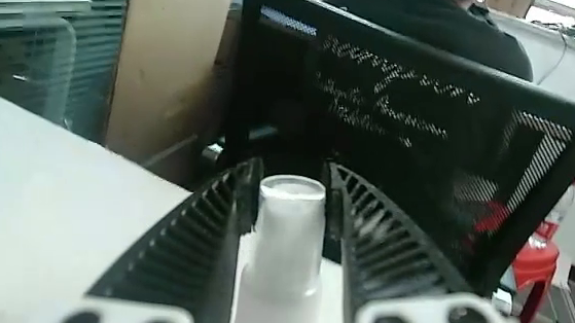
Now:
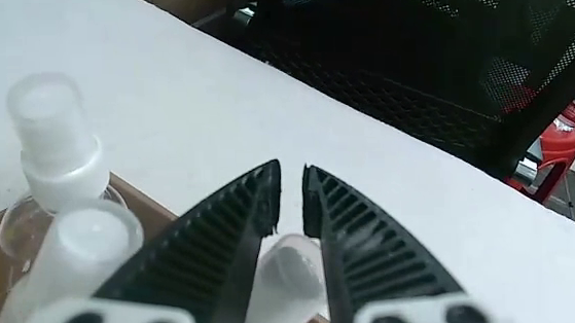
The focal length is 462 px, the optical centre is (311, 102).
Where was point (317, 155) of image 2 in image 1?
hidden
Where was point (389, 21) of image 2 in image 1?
[348, 149]
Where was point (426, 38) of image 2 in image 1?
[384, 165]
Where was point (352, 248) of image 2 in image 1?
on the gripper
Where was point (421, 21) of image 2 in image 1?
[377, 149]
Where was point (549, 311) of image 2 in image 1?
out of view
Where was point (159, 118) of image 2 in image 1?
hidden
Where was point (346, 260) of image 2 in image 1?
on the gripper
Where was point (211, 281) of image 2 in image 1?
on the gripper
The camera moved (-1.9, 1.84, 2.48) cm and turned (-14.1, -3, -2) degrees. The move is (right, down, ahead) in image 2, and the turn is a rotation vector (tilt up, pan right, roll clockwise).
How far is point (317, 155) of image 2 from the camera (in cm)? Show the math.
Match in image 1: hidden, so can't triangulate
Depth by eye ≈ 40.6 cm
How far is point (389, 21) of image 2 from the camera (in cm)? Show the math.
Match in image 1: (348, 149)
Lens distortion: small
With the camera's turn undone = (348, 149) rotated by (14.1, 3, 2) degrees = (373, 36)
Disparity in x = 373 - 389 = -16 px
Pixels from centre = 373 - 311 = 62 px
Depth = (focal length * move right - pixels from centre * move ahead) / disparity = (462 * (-1.9) - 62 * 2.48) / (-16) = (-877.8 - 153.76) / (-16) = -1031.56 / (-16) = 64.5 cm
